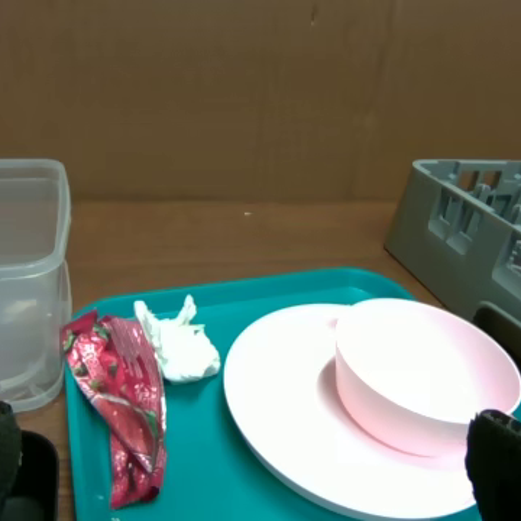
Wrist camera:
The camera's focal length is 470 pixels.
how far sideways is the pink bowl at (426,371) from the tool tip
To be in line with the pink bowl, the fingertips should slide 0.138 m right.
The gripper must shift which way to line up with the white tissue, left or right?
To grasp the white tissue, the jaws have to slide left.
Project the fingertip-to-pink bowl vector onto the approach axis: how long is it?
In the pointing direction, the distance still to close between the jaws and the pink bowl is 0.216 m.
Distance from the jaw tips to the white tissue along the approach axis?
Projected onto the approach axis, the distance from the fingertips to the white tissue comes to 0.193 m.
